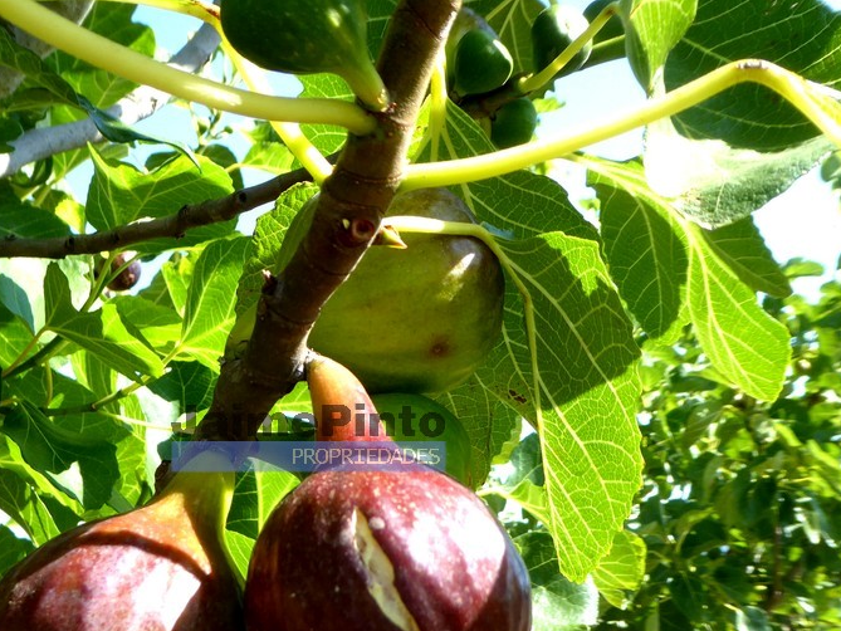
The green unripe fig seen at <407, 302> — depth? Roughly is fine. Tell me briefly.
26 cm.
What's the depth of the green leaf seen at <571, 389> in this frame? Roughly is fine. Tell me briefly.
It's about 30 cm away.
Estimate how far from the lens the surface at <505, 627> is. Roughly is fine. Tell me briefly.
Roughly 22 cm.
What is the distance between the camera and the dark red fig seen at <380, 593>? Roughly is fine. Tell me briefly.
The camera is 21 cm from the dark red fig seen at <380, 593>.
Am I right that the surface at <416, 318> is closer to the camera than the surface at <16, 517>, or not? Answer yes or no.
yes
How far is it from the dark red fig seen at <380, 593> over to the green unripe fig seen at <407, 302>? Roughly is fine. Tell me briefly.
Estimated: 7 cm.
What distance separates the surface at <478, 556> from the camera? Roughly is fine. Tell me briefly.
22 cm from the camera.
